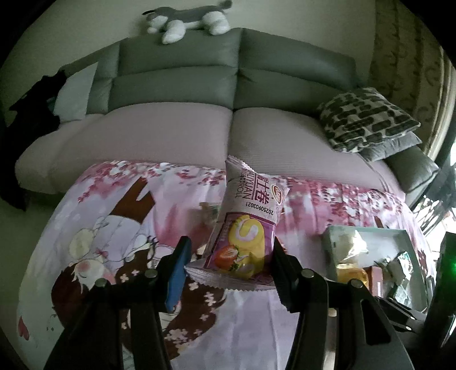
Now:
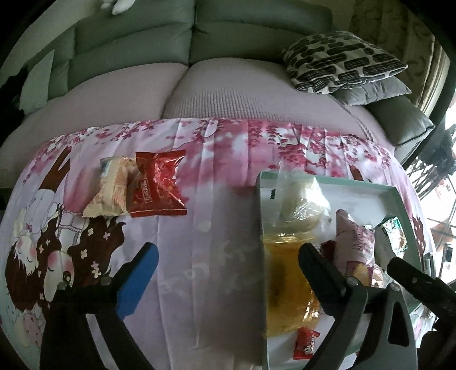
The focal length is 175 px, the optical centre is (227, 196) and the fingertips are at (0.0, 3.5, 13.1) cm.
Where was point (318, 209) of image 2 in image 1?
[360, 249]
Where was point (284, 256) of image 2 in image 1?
[349, 276]
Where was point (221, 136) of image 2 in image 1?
[293, 194]
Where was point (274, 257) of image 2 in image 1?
[343, 277]
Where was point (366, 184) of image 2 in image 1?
[385, 230]
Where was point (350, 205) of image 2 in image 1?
[375, 245]
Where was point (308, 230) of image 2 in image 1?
[355, 262]
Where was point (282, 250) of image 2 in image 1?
[346, 273]
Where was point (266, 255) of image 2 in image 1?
[338, 276]
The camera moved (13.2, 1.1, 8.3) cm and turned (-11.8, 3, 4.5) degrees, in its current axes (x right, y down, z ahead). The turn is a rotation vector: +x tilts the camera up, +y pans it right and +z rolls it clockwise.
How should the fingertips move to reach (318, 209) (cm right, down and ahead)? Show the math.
Same point in image 1: (360, 249)
Lens distortion: too large to triangulate
Depth ≈ 16.6 cm
Right of the camera ≈ 9.5 cm
Down from the camera ≈ 1.4 cm
Offset = (right, down, depth) - fingertips = (9.5, 1.4, 16.6) - (0.0, 3.5, 13.1) = (9.5, -2.1, 3.5) cm
Is that point where the fingertips would close? no
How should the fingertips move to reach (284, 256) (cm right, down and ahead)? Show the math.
Same point in image 1: (349, 276)
Lens distortion: too large to triangulate
Depth ≈ 14.8 cm
Right of the camera ≈ 5.2 cm
Down from the camera ≈ 5.5 cm
Offset = (right, down, depth) - fingertips = (5.2, 5.5, 14.8) - (0.0, 3.5, 13.1) = (5.2, 2.0, 1.7) cm
Is that point where the fingertips would close? no
